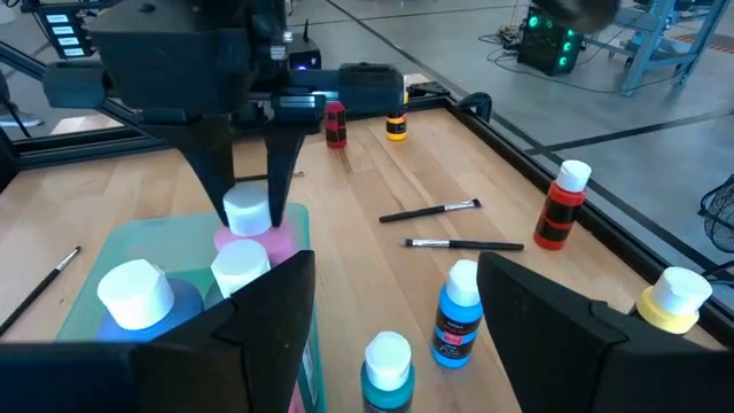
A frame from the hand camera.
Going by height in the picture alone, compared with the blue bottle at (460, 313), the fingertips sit higher.
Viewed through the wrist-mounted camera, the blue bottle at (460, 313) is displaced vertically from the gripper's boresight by 11.1 centimeters down.
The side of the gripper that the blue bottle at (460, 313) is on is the right.
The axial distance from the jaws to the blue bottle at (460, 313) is 12.4 centimeters.
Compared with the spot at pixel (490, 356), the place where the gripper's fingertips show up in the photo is higher.
